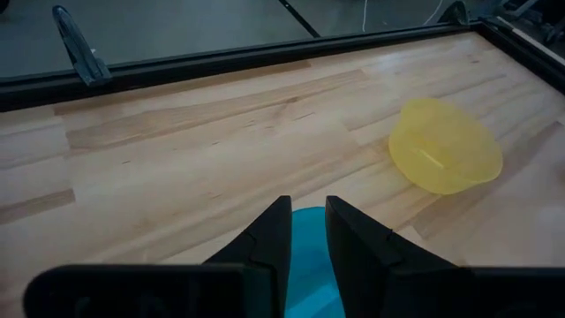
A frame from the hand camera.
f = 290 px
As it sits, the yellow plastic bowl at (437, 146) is 4.2 centimeters tall.
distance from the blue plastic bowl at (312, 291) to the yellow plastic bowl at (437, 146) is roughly 25.7 centimeters
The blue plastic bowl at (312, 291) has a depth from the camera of 22.0 centimeters.
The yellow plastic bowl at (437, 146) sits 36.5 centimeters from the camera.
